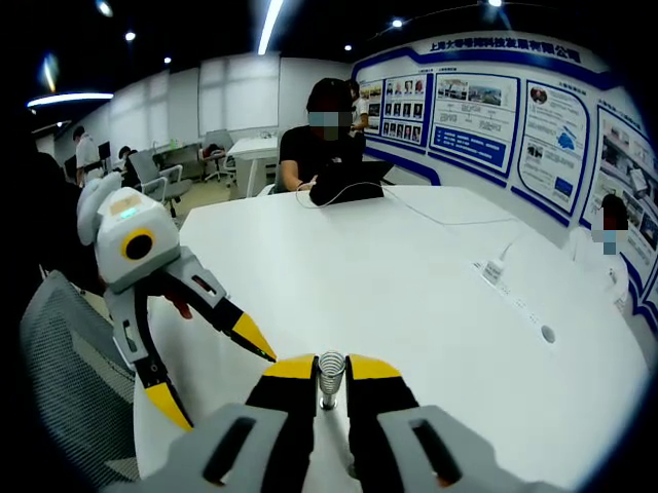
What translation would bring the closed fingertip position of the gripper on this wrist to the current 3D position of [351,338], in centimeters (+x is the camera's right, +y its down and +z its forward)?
(1.7, 3.7, 11.4)

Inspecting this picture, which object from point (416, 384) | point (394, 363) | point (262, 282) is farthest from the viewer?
point (262, 282)

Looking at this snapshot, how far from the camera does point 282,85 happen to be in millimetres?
3246

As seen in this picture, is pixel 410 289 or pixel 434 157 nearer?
pixel 410 289

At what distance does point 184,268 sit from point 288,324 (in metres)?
0.142

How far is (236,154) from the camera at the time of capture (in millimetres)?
1643

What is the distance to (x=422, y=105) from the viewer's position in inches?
86.98

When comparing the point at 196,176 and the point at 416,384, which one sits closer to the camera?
the point at 416,384

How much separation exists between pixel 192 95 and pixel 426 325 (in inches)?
191.52

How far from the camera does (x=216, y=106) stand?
9.853ft

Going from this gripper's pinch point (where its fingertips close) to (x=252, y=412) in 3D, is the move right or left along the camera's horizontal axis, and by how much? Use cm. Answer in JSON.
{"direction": "left", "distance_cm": 2.9}

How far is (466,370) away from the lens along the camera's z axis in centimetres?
19.4

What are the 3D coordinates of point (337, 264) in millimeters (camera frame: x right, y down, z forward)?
(8, 18, 357)

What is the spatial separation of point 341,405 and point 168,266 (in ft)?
0.667

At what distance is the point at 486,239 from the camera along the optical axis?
46.5cm

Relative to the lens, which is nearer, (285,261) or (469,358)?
(469,358)

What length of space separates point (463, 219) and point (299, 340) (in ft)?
1.893

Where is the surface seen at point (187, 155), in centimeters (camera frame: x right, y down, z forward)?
(-280.6, -190.4, 318.7)

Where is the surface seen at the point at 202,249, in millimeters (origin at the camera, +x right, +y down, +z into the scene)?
(-259, -9, 374)

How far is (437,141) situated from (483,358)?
2.768 meters

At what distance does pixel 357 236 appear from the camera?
0.436m

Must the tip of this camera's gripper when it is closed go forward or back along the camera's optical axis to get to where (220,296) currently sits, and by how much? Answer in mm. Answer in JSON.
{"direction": "forward", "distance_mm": 38}

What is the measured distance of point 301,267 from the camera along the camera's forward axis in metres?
0.345

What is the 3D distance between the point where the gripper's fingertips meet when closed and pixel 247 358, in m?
0.138

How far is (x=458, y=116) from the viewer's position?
177.6 centimetres

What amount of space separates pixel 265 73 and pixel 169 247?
4.677 metres

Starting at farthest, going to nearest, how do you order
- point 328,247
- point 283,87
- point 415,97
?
point 283,87 → point 415,97 → point 328,247
